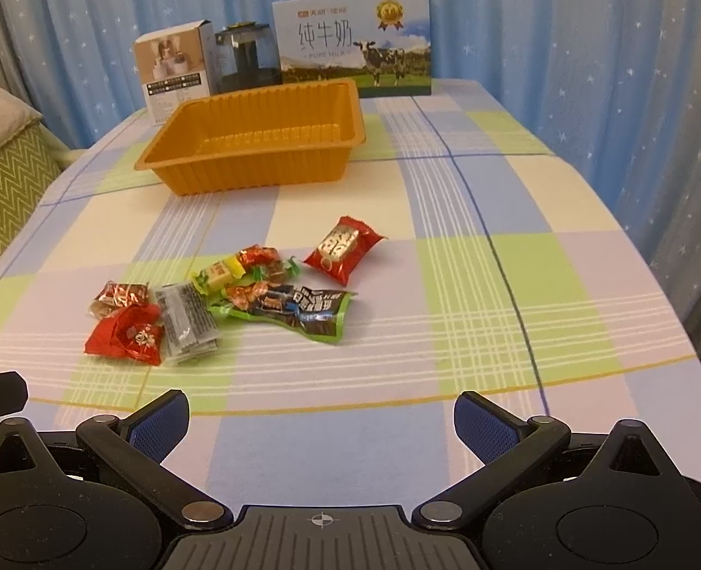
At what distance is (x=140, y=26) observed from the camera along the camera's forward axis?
903 millimetres

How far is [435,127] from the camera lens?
1.906ft

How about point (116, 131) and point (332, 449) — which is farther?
point (116, 131)

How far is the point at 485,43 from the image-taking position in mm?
769

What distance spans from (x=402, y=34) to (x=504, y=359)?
0.609 meters

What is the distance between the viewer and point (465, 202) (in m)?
0.433

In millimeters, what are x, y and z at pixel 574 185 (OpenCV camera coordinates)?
(288, -128, 454)

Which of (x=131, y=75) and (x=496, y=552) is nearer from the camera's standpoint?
(x=496, y=552)

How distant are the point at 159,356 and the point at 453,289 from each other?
0.246m

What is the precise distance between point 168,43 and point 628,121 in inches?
41.47

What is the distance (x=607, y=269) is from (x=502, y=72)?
66.4 centimetres

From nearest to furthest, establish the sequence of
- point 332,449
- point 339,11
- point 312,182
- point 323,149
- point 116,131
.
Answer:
point 332,449 < point 323,149 < point 312,182 < point 339,11 < point 116,131

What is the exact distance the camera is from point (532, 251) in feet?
1.200

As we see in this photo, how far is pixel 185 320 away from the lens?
0.968 ft

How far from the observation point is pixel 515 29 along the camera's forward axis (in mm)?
717

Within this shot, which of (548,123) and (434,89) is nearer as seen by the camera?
(434,89)

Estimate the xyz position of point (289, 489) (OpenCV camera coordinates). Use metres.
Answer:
(-0.035, 0.122, 0.220)

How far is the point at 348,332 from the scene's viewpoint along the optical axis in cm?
30.8

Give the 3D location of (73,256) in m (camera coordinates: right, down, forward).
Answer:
(-0.332, -0.037, 0.409)

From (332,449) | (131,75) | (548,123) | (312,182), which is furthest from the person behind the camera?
(131,75)

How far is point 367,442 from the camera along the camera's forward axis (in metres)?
0.242

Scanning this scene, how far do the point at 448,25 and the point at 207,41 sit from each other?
516mm

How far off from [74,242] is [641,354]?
619 millimetres
